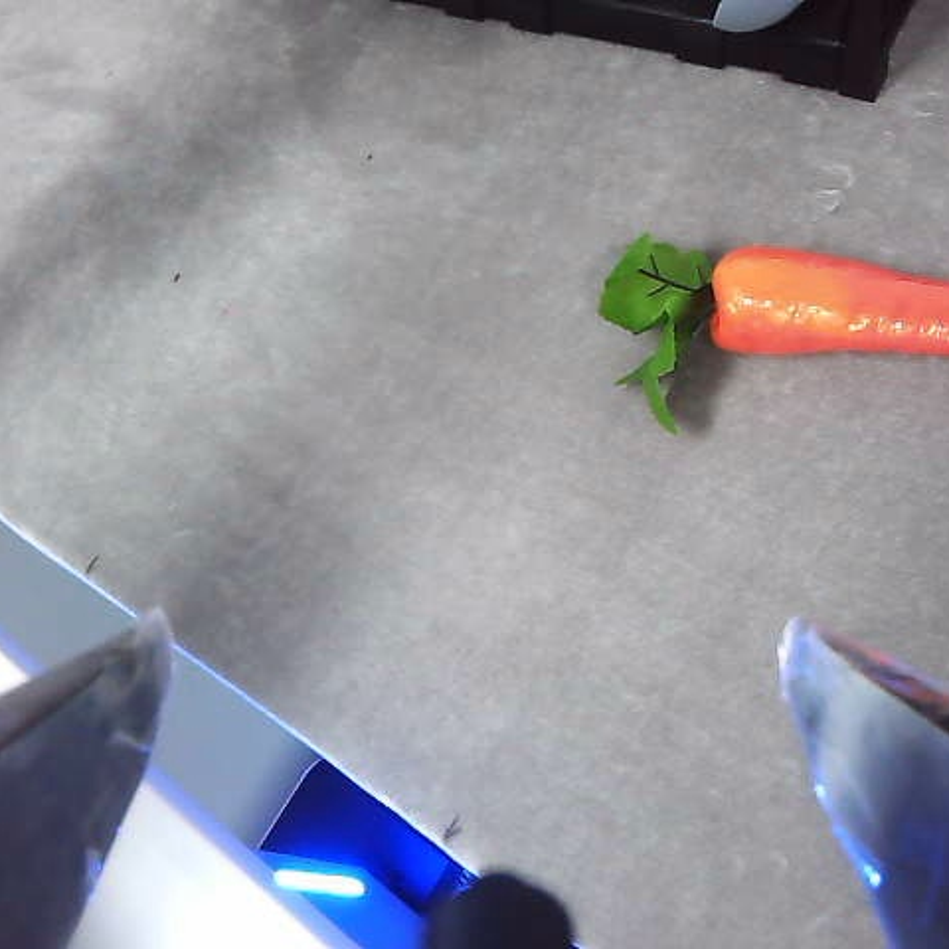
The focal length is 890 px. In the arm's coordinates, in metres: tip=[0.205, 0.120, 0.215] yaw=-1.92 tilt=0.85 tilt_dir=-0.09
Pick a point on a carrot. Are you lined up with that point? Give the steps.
Carrot: at (906, 317)
Where the gripper would land, going straight down: (643, 790)
Offset right in the image ≈ 0.107 m
Offset up in the image ≈ 0.153 m
Image right, in the arm's axes = (cos(yaw), sin(yaw)) = (cos(-1.92), sin(-1.92)) = (-0.342, -0.940)
Image up, in the arm's axes = (-sin(yaw), cos(yaw)) = (0.940, -0.342)
Move = offset right × image right + offset up × image up = 0.107 × (-0.342, -0.940) + 0.153 × (0.940, -0.342) = (0.107, -0.153) m
Target = tip + move = (0.205, 0.120) + (0.107, -0.153) = (0.312, -0.033) m
Distance to move = √(0.107² + (-0.153)²) = 0.187 m
Lined up (within 0.02 m)? 0.187 ≥ 0.02, so no
